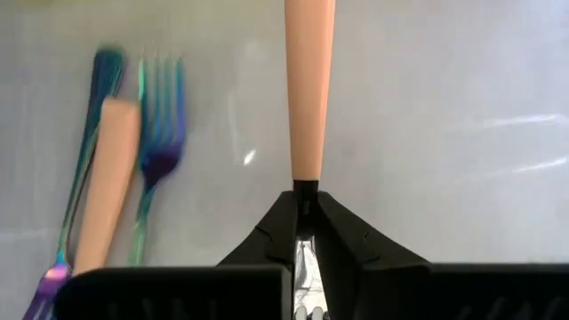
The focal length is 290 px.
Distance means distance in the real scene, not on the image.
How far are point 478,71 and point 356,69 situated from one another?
0.072m

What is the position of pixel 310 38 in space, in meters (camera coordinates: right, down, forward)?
(0.009, -0.036, 0.087)

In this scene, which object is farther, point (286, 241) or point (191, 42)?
point (191, 42)

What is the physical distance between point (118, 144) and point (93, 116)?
0.029 metres

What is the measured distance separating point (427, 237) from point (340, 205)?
0.100 m

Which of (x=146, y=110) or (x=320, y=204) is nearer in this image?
(x=320, y=204)

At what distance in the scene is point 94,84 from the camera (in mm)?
165

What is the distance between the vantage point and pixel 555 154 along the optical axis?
165 millimetres

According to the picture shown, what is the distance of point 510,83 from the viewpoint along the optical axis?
0.168 meters

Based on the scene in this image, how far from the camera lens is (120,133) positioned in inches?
5.98

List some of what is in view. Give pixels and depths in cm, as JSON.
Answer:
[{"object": "orange-handled fork", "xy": [309, 84], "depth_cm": 9.0}]

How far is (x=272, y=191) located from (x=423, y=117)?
3.80 inches

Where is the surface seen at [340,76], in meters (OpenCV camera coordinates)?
(0.034, -0.047, 0.168)

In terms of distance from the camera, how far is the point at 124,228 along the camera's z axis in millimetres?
159

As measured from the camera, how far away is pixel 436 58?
0.169 meters

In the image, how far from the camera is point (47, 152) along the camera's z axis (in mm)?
164

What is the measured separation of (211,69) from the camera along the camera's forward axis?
167 millimetres
